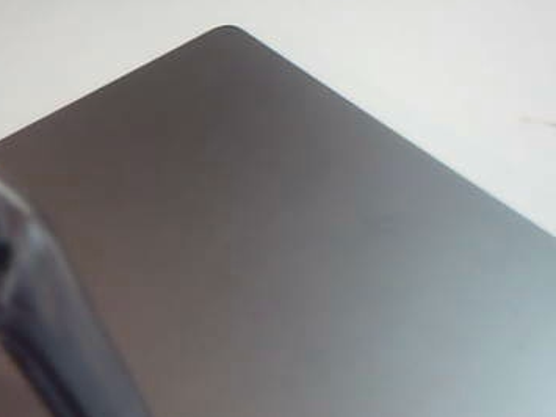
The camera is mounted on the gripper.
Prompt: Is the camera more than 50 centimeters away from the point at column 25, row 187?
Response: no

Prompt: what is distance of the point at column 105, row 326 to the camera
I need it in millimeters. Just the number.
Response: 185

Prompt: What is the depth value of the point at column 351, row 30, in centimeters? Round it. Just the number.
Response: 30

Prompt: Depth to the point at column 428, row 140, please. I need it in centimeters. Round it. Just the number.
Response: 24

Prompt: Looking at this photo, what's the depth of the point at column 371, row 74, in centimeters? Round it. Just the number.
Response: 27

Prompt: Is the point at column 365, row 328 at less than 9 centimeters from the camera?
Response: no

